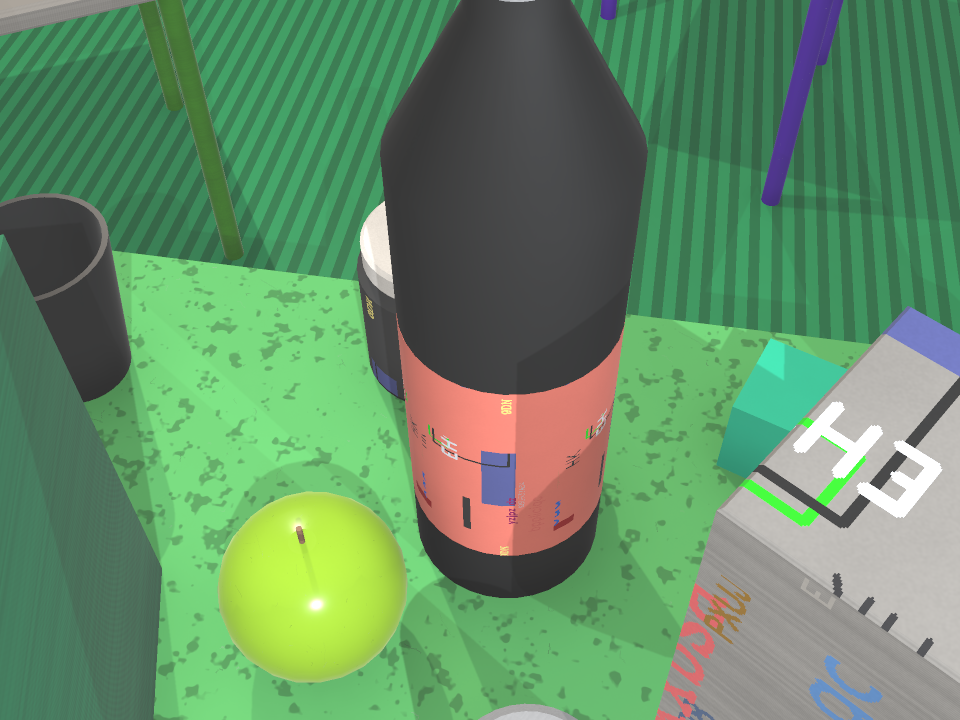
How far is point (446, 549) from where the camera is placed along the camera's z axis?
49.9 cm

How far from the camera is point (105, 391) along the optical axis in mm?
591

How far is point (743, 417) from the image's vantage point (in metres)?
0.52

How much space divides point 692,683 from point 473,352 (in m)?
0.18

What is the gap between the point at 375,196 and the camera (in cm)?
168.6

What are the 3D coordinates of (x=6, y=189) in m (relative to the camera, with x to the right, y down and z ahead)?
(-0.735, -0.265, 1.705)

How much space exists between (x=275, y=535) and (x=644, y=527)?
18.5 cm

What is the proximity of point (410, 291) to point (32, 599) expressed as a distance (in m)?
0.16

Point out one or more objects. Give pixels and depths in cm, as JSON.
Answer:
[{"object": "cup", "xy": [83, 304], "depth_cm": 53.3}]

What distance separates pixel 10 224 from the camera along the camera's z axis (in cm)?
56.2

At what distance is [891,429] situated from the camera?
18.5cm

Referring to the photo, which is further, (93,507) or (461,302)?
(93,507)

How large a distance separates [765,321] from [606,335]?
1177 millimetres

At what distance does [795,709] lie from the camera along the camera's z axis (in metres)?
0.20

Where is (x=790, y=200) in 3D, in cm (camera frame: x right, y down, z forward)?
(47.2, -24.3, 167.1)

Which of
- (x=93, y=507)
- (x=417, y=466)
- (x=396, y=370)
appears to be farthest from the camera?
(x=396, y=370)

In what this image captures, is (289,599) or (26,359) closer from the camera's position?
(26,359)

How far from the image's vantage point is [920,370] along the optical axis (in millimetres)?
193
